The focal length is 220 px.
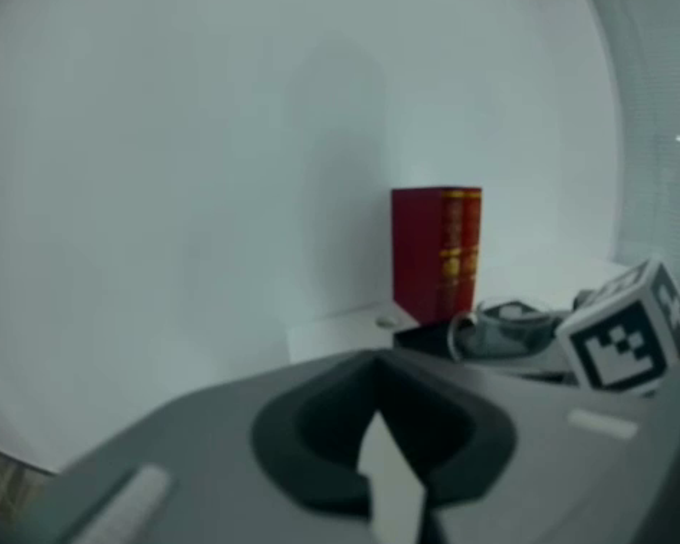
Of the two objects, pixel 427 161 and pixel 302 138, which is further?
pixel 427 161

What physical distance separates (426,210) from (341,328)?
279mm

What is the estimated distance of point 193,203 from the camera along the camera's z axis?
1.112ft

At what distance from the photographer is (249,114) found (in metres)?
0.31

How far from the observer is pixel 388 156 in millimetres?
405

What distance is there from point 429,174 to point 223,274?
1.597ft

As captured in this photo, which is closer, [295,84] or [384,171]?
[295,84]

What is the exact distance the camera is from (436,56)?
13.44 inches

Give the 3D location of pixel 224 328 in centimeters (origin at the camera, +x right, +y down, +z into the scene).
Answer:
(-23.5, 11.8, 42.7)

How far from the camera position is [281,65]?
0.29 meters

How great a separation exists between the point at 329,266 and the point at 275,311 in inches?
5.71

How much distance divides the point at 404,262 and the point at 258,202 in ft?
1.00

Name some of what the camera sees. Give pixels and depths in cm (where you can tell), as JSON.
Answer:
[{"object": "cup", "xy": [496, 334]}, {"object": "books", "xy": [439, 252], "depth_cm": 31.6}]

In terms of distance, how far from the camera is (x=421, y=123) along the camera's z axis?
1.298 ft

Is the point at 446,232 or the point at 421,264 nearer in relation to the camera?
the point at 446,232

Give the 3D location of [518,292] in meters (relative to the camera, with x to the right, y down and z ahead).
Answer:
(0.454, 0.067, 0.449)

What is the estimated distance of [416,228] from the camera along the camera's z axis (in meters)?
0.36

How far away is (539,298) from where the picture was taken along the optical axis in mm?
406
